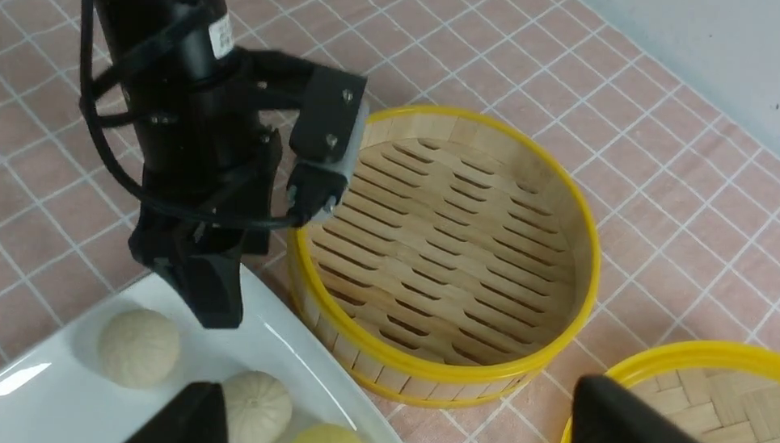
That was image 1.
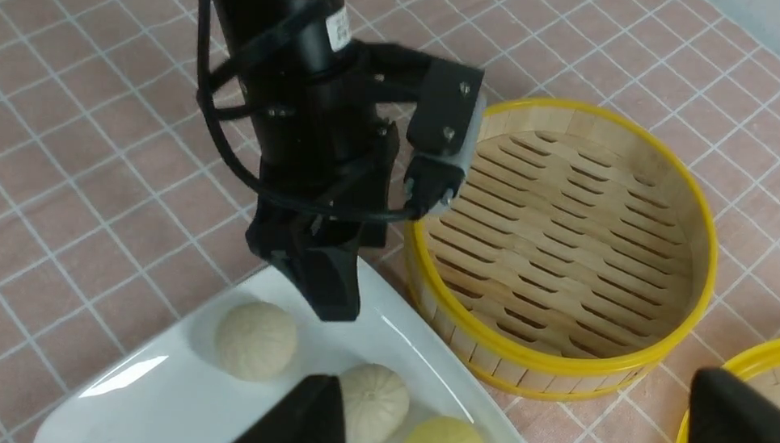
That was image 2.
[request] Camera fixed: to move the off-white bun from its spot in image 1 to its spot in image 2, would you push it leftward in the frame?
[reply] no
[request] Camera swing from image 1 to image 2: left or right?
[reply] left
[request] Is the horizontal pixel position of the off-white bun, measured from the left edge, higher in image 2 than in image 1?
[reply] yes
